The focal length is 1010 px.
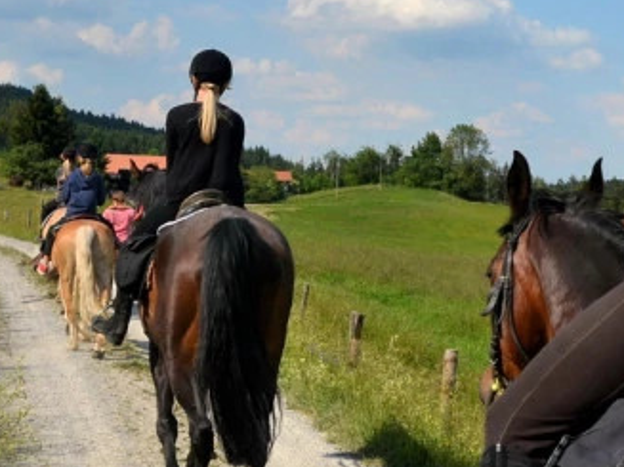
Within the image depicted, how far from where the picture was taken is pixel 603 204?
485cm

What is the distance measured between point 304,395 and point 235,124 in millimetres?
4618

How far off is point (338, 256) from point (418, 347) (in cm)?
2366

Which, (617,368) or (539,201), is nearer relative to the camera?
(617,368)

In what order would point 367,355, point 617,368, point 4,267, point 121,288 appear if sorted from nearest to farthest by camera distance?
1. point 617,368
2. point 121,288
3. point 367,355
4. point 4,267

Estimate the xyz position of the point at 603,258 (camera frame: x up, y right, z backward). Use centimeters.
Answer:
(-10, 119, -420)

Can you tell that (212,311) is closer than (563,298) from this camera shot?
No

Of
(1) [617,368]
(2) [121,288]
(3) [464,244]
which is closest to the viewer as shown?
(1) [617,368]

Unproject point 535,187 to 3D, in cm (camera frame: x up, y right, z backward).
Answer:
(21, 102, -470)

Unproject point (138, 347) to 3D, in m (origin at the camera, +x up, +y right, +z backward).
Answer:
(-1.69, -2.56, -14.89)

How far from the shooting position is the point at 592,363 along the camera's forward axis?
2.82 metres

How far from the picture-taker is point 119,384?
39.4 feet

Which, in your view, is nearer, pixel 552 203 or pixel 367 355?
pixel 552 203

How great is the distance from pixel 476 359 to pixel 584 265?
16.3 meters

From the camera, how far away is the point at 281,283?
22.4 ft

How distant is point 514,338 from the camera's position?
4.50 metres

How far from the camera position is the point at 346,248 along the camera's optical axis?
4758cm

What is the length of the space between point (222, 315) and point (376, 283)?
2740cm

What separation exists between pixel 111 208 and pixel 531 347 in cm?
1292

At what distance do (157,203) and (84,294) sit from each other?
287 inches

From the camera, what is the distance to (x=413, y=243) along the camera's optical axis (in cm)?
7191

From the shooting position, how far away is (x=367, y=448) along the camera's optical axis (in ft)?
30.1

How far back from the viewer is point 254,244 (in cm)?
660
